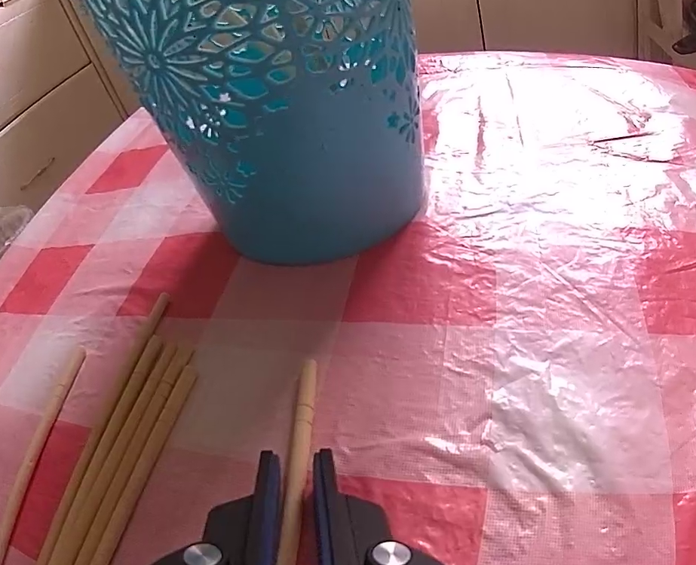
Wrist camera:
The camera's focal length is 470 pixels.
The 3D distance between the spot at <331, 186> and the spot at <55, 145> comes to 130 centimeters.
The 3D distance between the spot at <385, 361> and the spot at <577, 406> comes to 6 centimeters.
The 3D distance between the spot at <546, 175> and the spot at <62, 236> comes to 29 centimeters.
